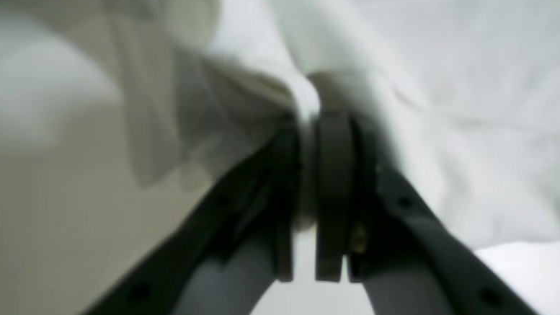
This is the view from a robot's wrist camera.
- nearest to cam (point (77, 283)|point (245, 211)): point (245, 211)
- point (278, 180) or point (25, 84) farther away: point (25, 84)
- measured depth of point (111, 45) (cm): 12.4
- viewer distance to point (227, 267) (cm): 7.7
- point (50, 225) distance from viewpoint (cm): 12.0
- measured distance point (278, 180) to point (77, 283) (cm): 7.4
